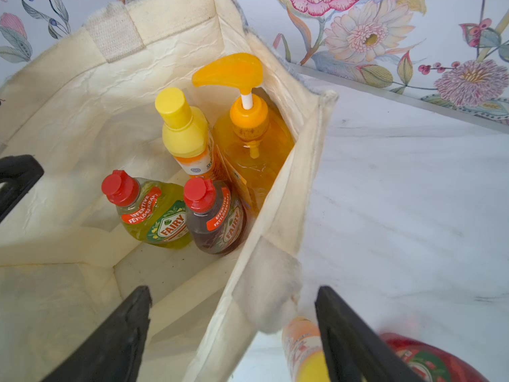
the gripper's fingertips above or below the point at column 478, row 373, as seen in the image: above
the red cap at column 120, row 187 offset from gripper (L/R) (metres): left 0.106
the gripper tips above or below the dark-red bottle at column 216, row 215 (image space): below
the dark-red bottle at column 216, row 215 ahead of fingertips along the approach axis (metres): 0.119
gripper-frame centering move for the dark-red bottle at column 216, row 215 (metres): left 0.017; down 0.047
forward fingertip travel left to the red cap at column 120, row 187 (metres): 0.119
